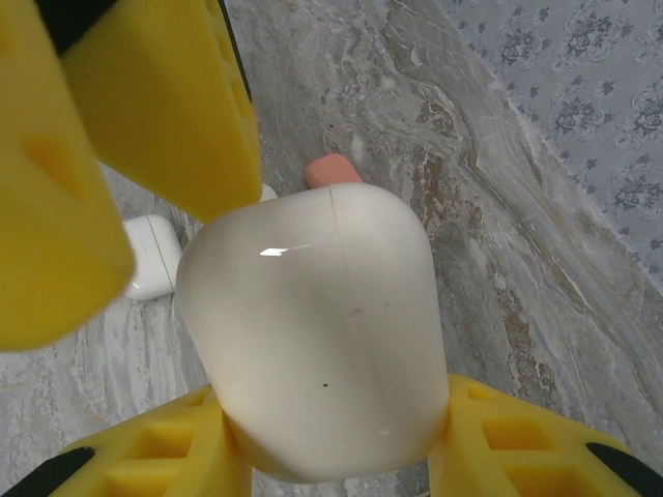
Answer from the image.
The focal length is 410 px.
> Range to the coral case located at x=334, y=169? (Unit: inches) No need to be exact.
14 in.
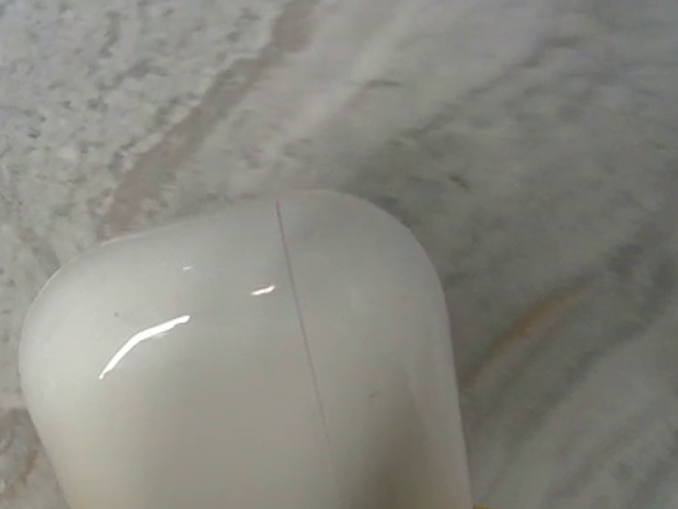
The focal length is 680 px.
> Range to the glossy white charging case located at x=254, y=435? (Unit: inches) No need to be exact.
3 in.
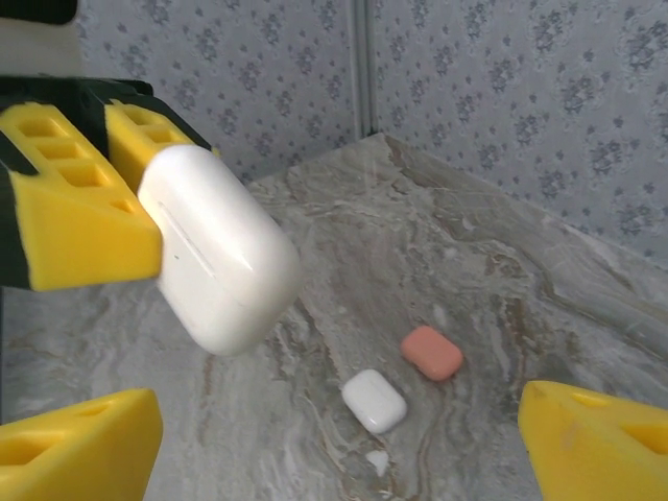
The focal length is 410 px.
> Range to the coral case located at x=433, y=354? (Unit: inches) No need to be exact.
16 in.
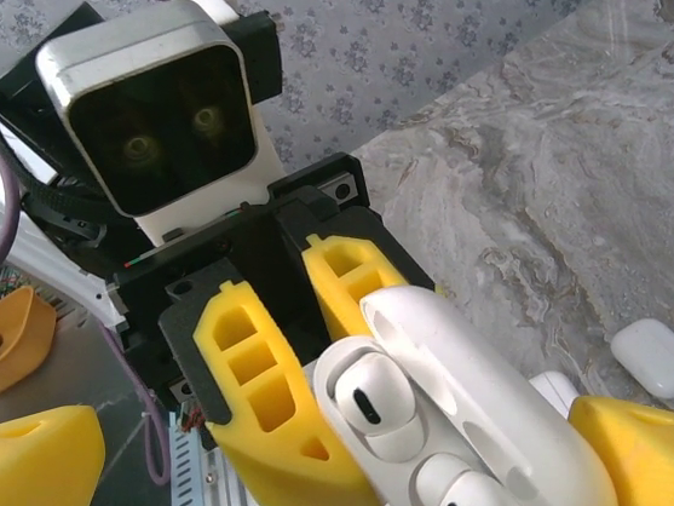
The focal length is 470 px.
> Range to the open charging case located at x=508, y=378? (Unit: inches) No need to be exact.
3 in.
